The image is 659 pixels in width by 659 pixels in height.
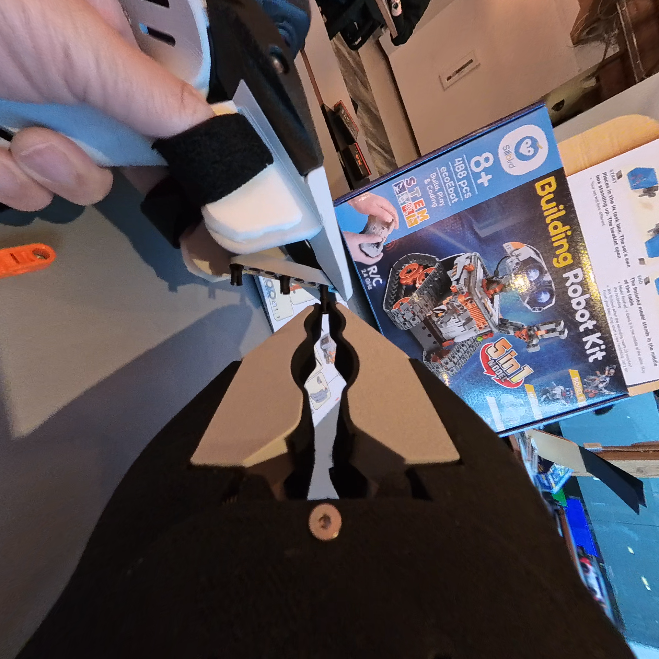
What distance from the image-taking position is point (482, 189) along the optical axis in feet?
0.92

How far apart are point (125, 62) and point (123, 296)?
0.10 metres

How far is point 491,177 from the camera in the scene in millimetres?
278

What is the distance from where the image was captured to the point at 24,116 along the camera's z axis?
8.1cm

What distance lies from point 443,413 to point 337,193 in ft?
1.21

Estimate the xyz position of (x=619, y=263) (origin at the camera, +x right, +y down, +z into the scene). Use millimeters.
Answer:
(358, -82, 341)

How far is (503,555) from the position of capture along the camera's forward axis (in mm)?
46

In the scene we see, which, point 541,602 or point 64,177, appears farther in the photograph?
point 64,177

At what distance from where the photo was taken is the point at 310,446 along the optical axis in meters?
0.21

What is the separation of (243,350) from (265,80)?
0.456 ft

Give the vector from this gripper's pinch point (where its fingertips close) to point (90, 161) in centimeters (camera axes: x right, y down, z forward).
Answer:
(-8.1, -4.5, -5.8)

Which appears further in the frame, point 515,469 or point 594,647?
point 515,469

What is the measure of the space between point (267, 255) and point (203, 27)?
3.28 inches

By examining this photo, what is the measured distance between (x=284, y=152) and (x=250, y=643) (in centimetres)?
13.9

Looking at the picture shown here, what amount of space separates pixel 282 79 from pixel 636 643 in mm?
6604

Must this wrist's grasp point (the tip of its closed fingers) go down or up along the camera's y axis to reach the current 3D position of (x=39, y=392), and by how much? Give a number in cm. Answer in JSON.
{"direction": "down", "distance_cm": 3.7}

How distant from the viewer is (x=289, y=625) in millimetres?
39

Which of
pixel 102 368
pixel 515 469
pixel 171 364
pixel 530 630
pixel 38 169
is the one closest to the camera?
pixel 530 630

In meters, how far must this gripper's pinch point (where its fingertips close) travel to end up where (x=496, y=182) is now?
0.25

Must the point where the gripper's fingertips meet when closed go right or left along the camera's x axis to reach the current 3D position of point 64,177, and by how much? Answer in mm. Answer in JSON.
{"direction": "left", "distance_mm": 85}

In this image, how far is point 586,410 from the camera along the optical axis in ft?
1.01

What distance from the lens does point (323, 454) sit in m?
0.22

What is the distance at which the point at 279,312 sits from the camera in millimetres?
217

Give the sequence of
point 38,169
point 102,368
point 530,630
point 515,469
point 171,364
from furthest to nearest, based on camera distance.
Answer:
point 171,364 → point 102,368 → point 38,169 → point 515,469 → point 530,630

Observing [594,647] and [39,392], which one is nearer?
[594,647]

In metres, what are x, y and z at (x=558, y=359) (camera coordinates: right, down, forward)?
(0.249, 0.033, 0.301)

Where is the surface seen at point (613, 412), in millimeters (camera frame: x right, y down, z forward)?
(3642, 1062, 3541)
